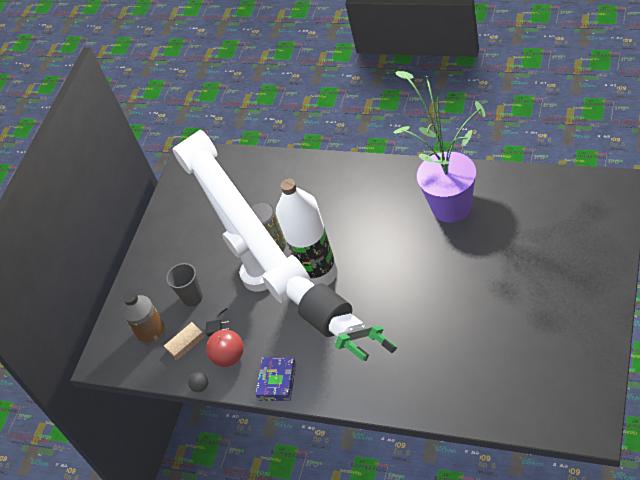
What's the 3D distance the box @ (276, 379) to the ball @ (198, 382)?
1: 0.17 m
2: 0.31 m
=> 1
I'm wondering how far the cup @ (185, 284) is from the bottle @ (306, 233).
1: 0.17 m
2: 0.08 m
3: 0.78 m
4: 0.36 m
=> 4
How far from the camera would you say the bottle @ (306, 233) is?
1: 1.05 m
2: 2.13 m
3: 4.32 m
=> 2
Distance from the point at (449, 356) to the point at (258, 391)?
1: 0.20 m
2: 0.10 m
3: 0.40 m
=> 3
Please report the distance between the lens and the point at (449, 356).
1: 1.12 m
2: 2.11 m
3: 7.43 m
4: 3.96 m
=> 2
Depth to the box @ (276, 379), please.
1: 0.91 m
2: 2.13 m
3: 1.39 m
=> 2
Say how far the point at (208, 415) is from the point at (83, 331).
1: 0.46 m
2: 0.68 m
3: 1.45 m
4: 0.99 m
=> 2
